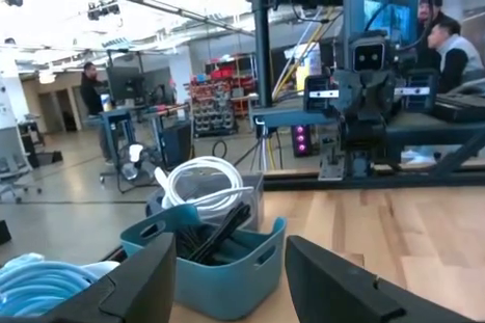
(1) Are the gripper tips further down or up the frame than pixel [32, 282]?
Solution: up
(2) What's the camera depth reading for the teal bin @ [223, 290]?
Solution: ~32.8 centimeters
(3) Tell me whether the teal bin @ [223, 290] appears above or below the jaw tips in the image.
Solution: below
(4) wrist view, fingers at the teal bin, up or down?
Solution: down
